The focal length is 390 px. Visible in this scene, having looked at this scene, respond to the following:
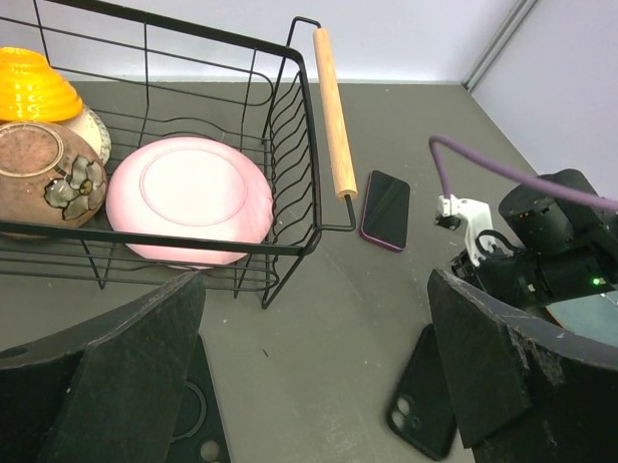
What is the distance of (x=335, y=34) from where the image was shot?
0.721m

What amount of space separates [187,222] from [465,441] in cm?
37.5

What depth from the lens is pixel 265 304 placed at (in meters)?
0.449

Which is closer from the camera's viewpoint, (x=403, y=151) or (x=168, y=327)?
(x=168, y=327)

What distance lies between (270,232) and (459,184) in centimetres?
37.9

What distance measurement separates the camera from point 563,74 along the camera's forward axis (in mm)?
789

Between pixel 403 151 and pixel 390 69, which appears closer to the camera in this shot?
pixel 403 151

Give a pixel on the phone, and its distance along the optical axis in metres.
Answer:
[385, 210], 0.597 metres

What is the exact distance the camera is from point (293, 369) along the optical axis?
0.426 m

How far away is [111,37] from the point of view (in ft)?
1.878

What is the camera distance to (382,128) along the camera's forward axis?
2.402 ft

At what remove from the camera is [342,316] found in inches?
18.89

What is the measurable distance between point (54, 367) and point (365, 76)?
2.839 feet

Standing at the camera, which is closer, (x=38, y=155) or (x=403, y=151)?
(x=38, y=155)

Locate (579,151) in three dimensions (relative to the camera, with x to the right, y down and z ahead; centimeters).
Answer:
(54.9, -16.2, 78.2)

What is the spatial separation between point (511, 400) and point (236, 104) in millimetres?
630

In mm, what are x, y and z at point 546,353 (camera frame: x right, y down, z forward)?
(45, 23, 73)

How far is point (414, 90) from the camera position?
0.850m
